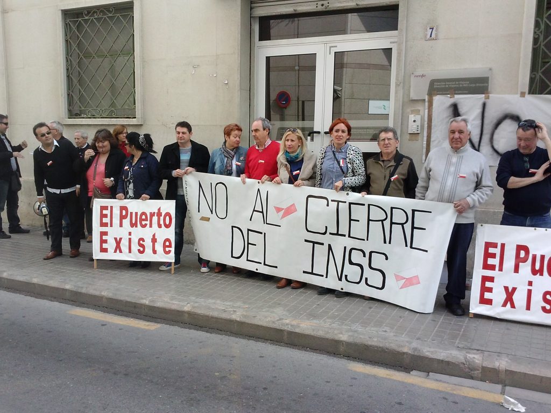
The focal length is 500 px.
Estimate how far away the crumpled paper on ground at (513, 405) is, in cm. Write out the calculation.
Endpoints: (502, 399), (525, 411)
True span ~ 18.7 cm
Apparent span = sqrt((525 - 502)**2 + (411 - 399)**2) = 26 px
Distance = focal length * true span / apparent span = 500 * 18.7 / 26 = 359.6 cm
